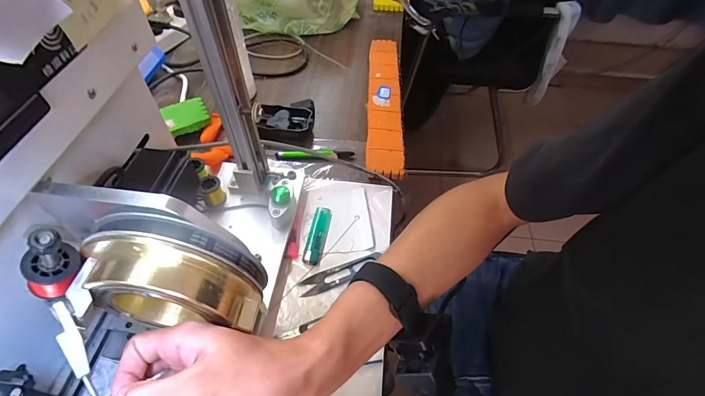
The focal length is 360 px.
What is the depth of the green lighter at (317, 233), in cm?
45.0
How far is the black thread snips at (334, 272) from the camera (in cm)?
42.0
